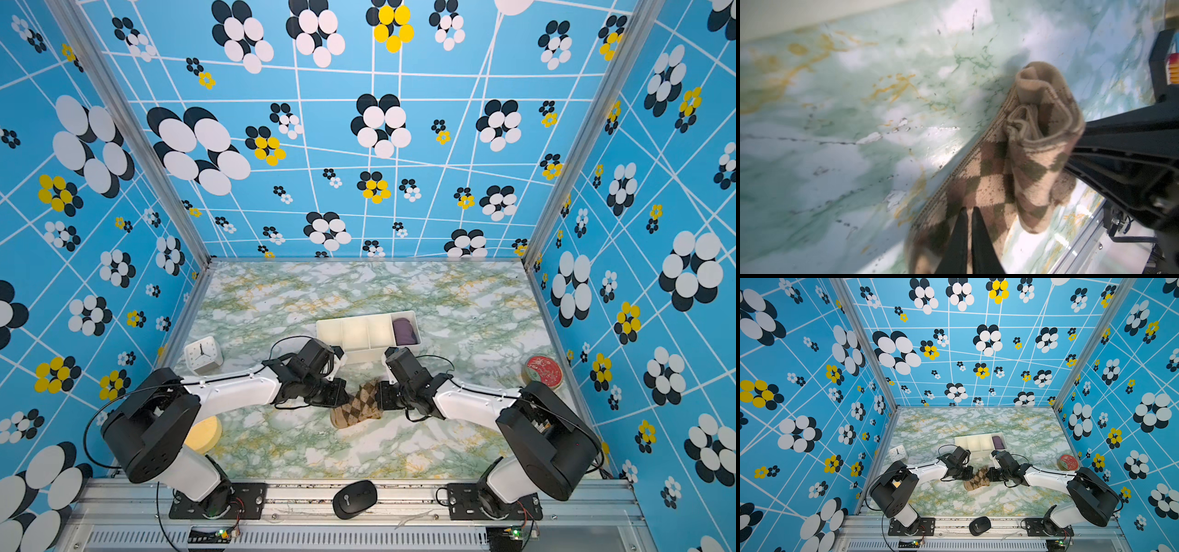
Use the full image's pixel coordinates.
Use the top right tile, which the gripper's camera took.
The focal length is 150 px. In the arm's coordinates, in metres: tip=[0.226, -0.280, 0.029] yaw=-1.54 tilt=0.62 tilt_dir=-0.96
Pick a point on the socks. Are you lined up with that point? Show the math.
Socks: pixel (989, 180)
Going straight down, the gripper lands at: (957, 204)
Error right in the picture ~ 0.027 m
Error up in the picture ~ 0.008 m
Picture right, in the arm's axes = (cos(yaw), sin(yaw)) = (cos(-1.54), sin(-1.54)) = (0.031, -1.000)
Picture up, in the arm's axes = (-sin(yaw), cos(yaw)) = (1.000, 0.031)
Move = error right * picture right + error up * picture up = 0.027 * (0.031, -1.000) + 0.008 * (1.000, 0.031) = (0.009, -0.027) m
Goal = tip + move = (0.226, -0.280) + (0.009, -0.027) = (0.235, -0.307) m
Distance to move = sqrt(0.009**2 + (-0.027)**2) = 0.028 m
Lined up (within 0.02 m)? 0.028 >= 0.02, so no
